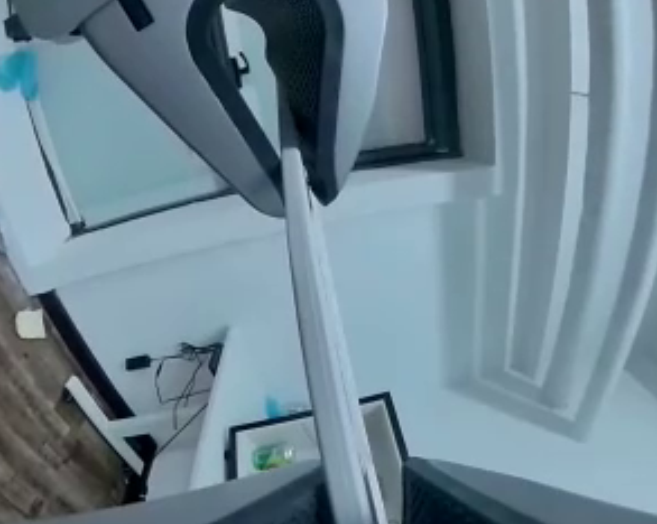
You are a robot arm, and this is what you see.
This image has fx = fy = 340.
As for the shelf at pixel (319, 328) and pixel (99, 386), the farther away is pixel (99, 386).
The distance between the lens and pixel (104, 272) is 108.8 centimeters.
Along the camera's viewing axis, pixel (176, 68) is 10.1 centimeters out.
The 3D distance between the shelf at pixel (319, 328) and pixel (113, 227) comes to 143.4 centimeters.
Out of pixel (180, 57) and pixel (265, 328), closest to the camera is pixel (180, 57).
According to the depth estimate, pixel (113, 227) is 124.9 centimeters from the camera.
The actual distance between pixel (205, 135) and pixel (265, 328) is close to 116.2 centimeters.
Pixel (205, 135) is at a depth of 11.5 centimeters.
